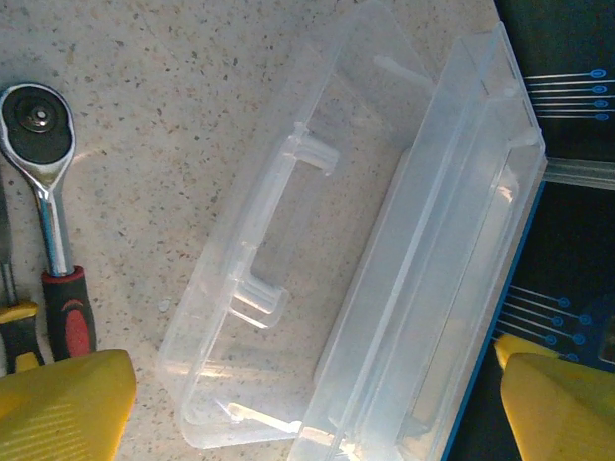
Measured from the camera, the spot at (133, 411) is 24 cm away.
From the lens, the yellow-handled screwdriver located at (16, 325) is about 17 cm away.
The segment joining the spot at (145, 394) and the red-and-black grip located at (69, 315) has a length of 9 cm.
